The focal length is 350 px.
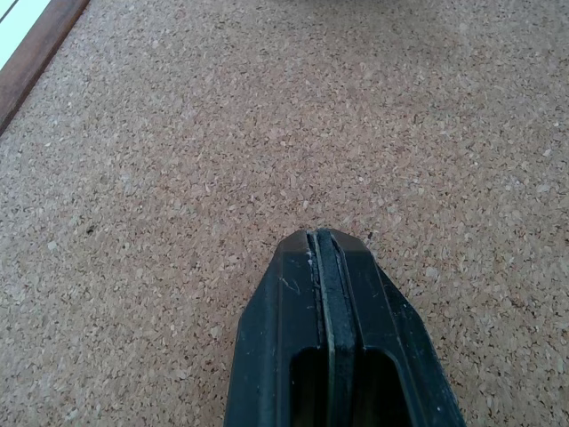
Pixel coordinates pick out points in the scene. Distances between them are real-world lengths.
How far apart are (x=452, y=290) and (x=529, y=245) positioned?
0.089 feet

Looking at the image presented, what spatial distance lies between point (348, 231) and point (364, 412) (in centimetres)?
5.5

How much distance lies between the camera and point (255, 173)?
0.388 ft

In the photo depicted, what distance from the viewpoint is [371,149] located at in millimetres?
117

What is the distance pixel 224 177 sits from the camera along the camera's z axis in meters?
0.119

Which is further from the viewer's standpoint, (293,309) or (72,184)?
(72,184)

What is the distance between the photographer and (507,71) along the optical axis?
0.411 ft

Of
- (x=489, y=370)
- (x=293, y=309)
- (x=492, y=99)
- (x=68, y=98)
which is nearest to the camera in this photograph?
(x=293, y=309)

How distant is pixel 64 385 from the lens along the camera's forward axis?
97mm

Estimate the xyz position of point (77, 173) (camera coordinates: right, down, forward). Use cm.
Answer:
(-7.5, -1.6, 12.6)

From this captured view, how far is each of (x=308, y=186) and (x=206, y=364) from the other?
6.1 centimetres

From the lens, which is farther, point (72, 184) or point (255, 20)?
point (255, 20)

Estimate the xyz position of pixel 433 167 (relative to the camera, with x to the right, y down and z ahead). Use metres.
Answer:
(0.048, -0.015, 0.112)

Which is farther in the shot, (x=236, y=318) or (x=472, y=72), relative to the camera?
(x=472, y=72)

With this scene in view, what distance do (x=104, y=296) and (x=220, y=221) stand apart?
4.2 cm

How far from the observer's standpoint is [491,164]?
0.364ft

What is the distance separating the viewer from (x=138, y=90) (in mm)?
140

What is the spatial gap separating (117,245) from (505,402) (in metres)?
0.118

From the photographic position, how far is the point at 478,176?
11.0cm

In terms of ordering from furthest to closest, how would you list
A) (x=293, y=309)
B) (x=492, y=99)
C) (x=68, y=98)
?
(x=68, y=98) > (x=492, y=99) > (x=293, y=309)

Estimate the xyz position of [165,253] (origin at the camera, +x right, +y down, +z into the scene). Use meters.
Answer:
(-0.037, 0.012, 0.110)

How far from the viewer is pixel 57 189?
124 mm

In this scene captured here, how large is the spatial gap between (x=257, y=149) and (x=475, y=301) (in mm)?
82
